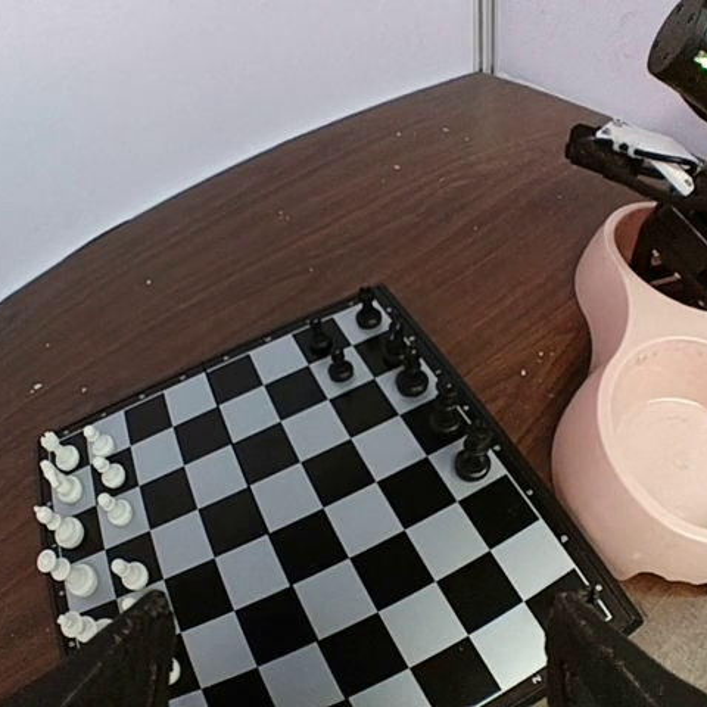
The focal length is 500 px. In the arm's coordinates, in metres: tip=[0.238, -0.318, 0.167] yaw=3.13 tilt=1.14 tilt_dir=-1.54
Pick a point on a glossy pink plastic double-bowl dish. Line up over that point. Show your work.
Glossy pink plastic double-bowl dish: pixel (682, 452)
Going straight down, the gripper lands at: (390, 680)
Offset right in the picture ≈ 0.183 m
Offset up in the picture ≈ 0.109 m
Picture right, in the arm's axes = (cos(yaw), sin(yaw)) = (cos(3.13), sin(3.13)) = (-1.000, 0.012)
Picture up, in the arm's axes = (-sin(yaw), cos(yaw)) = (-0.012, -1.000)
Move = offset right · picture right + offset up · picture up = 0.183 · (-1.000, 0.012) + 0.109 · (-0.012, -1.000) = (-0.184, -0.107) m
New position = tip + move = (0.238, -0.318) + (-0.184, -0.107) = (0.054, -0.425) m
Length of the move = √((-0.184)² + (-0.107)²) = 0.213 m
Already lined up (within 0.02 m)? 0.213 ≥ 0.02, so no
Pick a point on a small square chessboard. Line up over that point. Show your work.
Small square chessboard: pixel (311, 533)
Going straight down, the gripper lands at: (390, 680)
Offset right in the picture ≈ -0.039 m
Offset up in the picture ≈ 0.077 m
Picture right, in the arm's axes = (cos(yaw), sin(yaw)) = (cos(3.13), sin(3.13)) = (-1.000, 0.012)
Picture up, in the arm's axes = (-sin(yaw), cos(yaw)) = (-0.012, -1.000)
Move = offset right · picture right + offset up · picture up = -0.039 · (-1.000, 0.012) + 0.077 · (-0.012, -1.000) = (0.038, -0.077) m
New position = tip + move = (0.238, -0.318) + (0.038, -0.077) = (0.276, -0.395) m
Length of the move = √(0.038² + (-0.077)²) = 0.086 m
Already lined up (within 0.02 m)? 0.086 ≥ 0.02, so no
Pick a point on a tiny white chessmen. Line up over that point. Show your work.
Tiny white chessmen: pixel (67, 455)
Going straight down, the gripper lands at: (390, 680)
Offset right in the picture ≈ -0.205 m
Offset up in the picture ≈ 0.120 m
Picture right, in the arm's axes = (cos(yaw), sin(yaw)) = (cos(3.13), sin(3.13)) = (-1.000, 0.012)
Picture up, in the arm's axes = (-sin(yaw), cos(yaw)) = (-0.012, -1.000)
Move = offset right · picture right + offset up · picture up = -0.205 · (-1.000, 0.012) + 0.120 · (-0.012, -1.000) = (0.204, -0.122) m
New position = tip + move = (0.238, -0.318) + (0.204, -0.122) = (0.442, -0.440) m
Length of the move = √(0.204² + (-0.122)²) = 0.238 m
Already lined up (within 0.02 m)? 0.238 ≥ 0.02, so no
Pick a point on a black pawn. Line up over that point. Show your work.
Black pawn: pixel (413, 379)
Going straight down, the gripper lands at: (390, 680)
Offset right in the picture ≈ 0.018 m
Offset up in the picture ≈ 0.168 m
Picture right, in the arm's axes = (cos(yaw), sin(yaw)) = (cos(3.13), sin(3.13)) = (-1.000, 0.012)
Picture up, in the arm's axes = (-sin(yaw), cos(yaw)) = (-0.012, -1.000)
Move = offset right · picture right + offset up · picture up = 0.018 · (-1.000, 0.012) + 0.168 · (-0.012, -1.000) = (-0.020, -0.168) m
New position = tip + move = (0.238, -0.318) + (-0.020, -0.168) = (0.218, -0.486) m
Length of the move = √((-0.020)² + (-0.168)²) = 0.169 m
Already lined up (within 0.02 m)? 0.169 ≥ 0.02, so no
